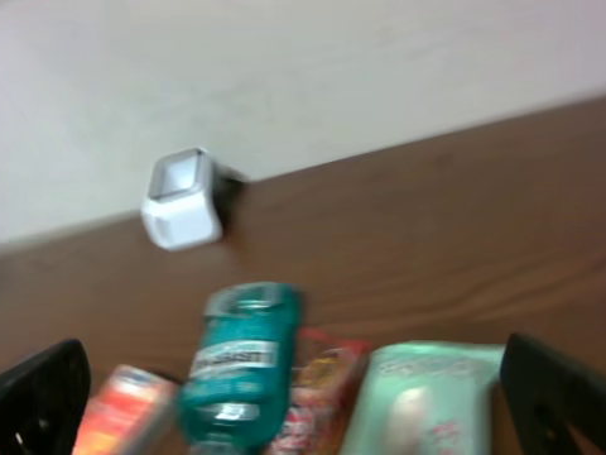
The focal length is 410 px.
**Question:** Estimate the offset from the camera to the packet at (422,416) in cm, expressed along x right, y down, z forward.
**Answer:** 6.9, 9.8, 21.0

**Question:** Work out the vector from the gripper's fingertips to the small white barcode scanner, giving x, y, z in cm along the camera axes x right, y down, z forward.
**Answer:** -11.4, -8.1, 40.9

